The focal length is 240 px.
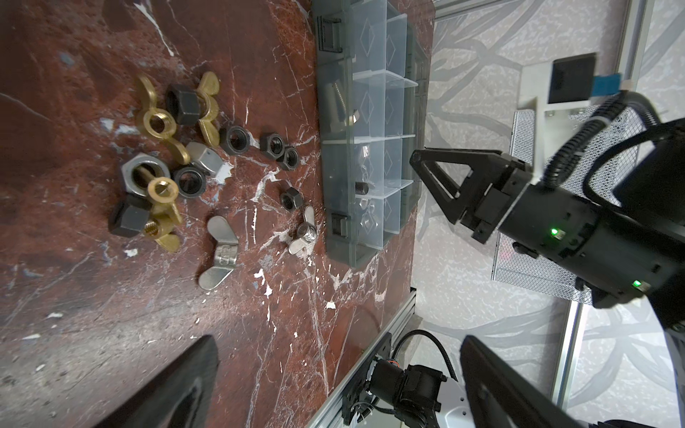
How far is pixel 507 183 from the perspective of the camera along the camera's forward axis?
0.19 m

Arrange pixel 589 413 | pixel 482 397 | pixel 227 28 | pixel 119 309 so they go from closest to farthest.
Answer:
pixel 482 397, pixel 119 309, pixel 227 28, pixel 589 413

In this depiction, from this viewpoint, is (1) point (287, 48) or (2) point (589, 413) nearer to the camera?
(1) point (287, 48)

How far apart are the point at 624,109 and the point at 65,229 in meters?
0.37

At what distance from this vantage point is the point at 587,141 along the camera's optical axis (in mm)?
185

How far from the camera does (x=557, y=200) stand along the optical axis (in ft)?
0.66

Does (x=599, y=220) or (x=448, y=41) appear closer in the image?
(x=599, y=220)

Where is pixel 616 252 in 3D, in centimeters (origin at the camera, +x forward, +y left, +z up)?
(18.1, -21.0, -2.8)

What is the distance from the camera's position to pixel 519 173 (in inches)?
7.40

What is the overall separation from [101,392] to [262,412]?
0.555ft

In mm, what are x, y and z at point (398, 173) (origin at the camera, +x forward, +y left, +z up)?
(371, -90, 58)

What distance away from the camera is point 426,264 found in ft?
2.40

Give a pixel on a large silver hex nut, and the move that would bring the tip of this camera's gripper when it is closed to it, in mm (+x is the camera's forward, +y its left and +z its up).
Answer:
[145,174], offset (46, 115, 72)

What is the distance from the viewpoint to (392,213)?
39.6 cm

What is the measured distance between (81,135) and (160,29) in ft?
0.26

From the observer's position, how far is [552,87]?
19.0 centimetres

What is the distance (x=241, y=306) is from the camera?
228mm

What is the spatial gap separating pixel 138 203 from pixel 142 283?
0.06m
